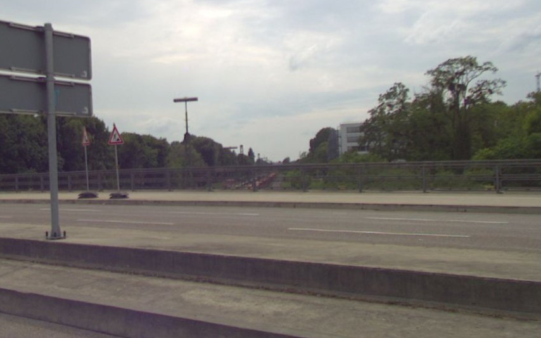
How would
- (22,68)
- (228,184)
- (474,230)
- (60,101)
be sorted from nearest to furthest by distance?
(22,68) → (60,101) → (474,230) → (228,184)

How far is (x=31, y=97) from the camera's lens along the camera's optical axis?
833 cm

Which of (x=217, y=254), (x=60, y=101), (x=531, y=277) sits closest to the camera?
(x=531, y=277)

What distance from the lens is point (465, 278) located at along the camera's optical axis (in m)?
5.62

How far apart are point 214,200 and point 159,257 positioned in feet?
52.3

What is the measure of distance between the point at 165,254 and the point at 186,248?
15.6 inches

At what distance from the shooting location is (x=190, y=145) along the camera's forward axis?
41.4 metres

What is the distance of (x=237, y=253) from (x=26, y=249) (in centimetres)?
338

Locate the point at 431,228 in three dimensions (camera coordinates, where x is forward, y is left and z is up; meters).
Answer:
(12.97, -2.95, -1.10)

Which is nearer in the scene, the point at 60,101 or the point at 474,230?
the point at 60,101

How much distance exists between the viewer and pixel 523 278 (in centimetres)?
543

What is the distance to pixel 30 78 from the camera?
325 inches

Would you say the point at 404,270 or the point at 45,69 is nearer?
the point at 404,270

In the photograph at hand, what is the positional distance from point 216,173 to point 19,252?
62.0 feet

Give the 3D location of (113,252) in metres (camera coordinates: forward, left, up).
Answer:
(7.56, 1.92, -1.01)

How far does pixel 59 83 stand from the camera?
28.8 ft

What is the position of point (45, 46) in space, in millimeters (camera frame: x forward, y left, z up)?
(8448, 3129, 1680)

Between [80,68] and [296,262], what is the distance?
15.7ft

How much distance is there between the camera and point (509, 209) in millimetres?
17613

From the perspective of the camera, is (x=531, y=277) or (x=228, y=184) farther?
(x=228, y=184)

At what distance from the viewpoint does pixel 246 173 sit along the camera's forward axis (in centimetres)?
2661

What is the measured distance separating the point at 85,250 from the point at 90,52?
321 centimetres

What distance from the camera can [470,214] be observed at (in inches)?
687
